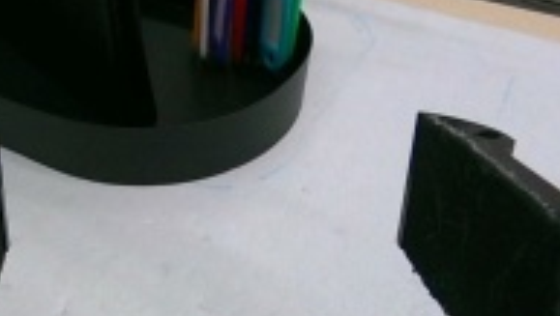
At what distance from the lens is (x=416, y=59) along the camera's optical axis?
0.352 meters

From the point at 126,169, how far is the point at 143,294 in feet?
0.191

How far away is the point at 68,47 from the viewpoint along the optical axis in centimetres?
27.4

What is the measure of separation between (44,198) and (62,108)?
0.062m

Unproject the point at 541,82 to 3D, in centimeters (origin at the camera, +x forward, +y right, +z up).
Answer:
(34.5, 12.6, 3.7)

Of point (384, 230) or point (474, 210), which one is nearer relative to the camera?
point (474, 210)

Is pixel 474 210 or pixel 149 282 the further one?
pixel 149 282

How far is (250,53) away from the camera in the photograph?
0.327 metres

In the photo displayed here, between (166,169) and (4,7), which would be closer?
(166,169)

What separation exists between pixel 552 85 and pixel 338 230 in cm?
15.8

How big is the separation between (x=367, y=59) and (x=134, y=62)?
14.1cm

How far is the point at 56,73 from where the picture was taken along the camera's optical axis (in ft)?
0.980

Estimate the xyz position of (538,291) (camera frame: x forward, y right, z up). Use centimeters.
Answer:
(8.7, 3.2, -1.7)

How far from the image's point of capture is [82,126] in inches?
9.26

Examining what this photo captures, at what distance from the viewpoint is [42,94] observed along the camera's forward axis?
296 millimetres

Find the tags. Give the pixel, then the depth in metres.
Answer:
(245, 13), 0.311 metres

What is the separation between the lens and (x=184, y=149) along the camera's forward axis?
247mm

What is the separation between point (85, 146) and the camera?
24.2cm
